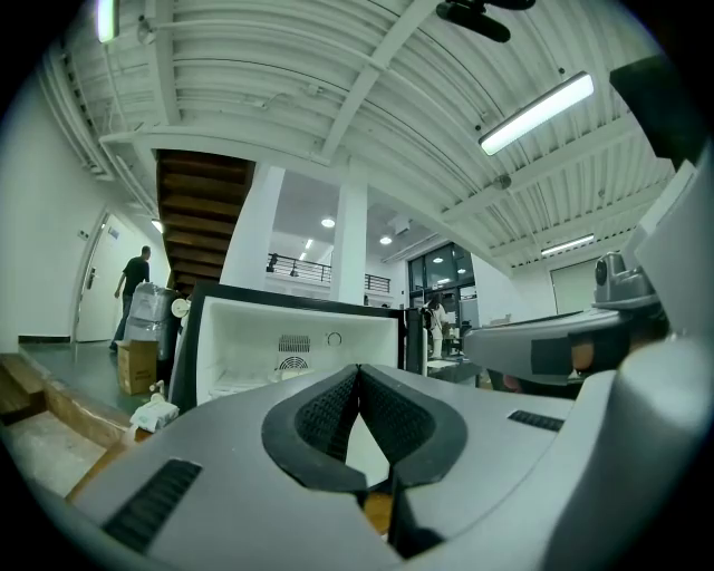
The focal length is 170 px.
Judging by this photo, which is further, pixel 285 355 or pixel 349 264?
pixel 349 264

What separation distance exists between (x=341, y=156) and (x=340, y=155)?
0.022 m

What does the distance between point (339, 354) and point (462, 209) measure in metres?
3.319

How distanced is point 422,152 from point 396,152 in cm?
35.8

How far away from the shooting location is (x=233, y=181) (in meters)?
1.836

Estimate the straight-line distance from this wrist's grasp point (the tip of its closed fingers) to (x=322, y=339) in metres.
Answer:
0.506

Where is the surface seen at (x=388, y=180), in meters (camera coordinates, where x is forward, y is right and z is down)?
(2.265, 0.450, -1.594)

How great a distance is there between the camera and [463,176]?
7.112 ft

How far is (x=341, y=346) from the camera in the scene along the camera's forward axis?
0.605 m

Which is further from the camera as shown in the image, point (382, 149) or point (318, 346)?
point (382, 149)

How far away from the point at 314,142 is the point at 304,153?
31.2cm

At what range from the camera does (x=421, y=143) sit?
1.747m

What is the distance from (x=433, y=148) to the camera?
1799 millimetres

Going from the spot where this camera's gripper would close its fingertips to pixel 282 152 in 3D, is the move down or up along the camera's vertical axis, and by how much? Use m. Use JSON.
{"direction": "up", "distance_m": 1.612}

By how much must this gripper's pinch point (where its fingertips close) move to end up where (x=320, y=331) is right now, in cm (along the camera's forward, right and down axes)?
(46.7, -14.2, 10.9)

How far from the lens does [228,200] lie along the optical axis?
1.959m

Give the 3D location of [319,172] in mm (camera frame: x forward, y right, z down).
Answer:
(1860, -493, -1438)

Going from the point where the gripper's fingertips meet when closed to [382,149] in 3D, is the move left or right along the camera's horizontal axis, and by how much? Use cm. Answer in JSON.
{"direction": "right", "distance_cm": 30.5}

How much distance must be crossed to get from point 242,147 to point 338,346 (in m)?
2.365

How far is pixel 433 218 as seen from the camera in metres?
2.745

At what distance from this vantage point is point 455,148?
174.3 centimetres

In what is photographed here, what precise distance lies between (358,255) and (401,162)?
163.7 cm

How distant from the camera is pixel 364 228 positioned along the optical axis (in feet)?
5.954

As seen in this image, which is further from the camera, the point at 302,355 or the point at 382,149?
the point at 382,149

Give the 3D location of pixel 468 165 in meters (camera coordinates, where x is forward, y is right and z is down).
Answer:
(1.961, 1.651, -1.826)
